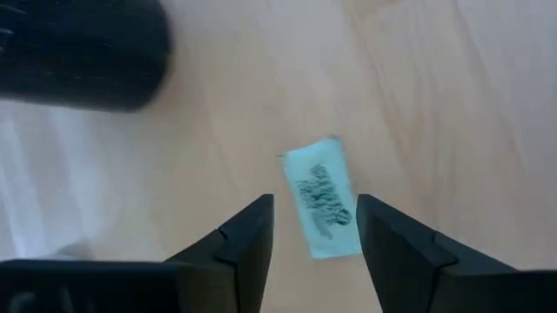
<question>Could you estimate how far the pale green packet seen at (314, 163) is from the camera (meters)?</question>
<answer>0.159 meters.</answer>
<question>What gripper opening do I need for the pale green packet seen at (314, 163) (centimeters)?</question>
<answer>3.3 centimeters.</answer>
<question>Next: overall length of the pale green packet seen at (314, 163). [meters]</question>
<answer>0.064 meters.</answer>
